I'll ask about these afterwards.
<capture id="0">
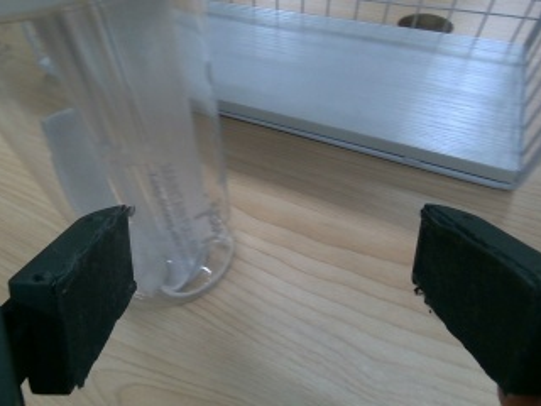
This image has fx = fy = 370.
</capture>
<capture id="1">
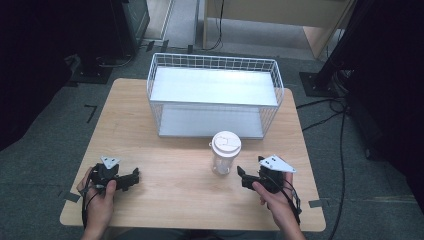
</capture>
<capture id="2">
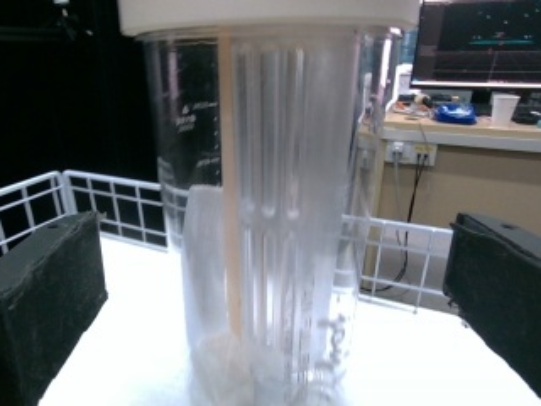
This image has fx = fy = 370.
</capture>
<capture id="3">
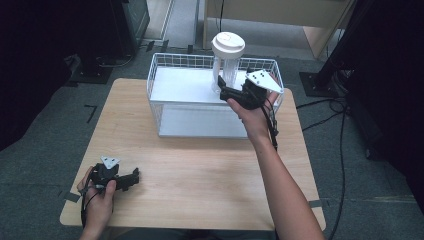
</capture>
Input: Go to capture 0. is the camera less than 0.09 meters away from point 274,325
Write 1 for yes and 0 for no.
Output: 0
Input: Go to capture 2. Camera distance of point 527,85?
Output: ~1.598 meters.
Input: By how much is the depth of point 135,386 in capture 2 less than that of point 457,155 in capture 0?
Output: 0.059 meters.
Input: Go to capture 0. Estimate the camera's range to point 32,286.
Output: ~0.059 meters.
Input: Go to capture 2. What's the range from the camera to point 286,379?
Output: ~0.130 meters.
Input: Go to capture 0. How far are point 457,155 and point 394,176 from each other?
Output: ~0.036 meters.
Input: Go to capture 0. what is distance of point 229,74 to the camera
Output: ~0.289 meters.
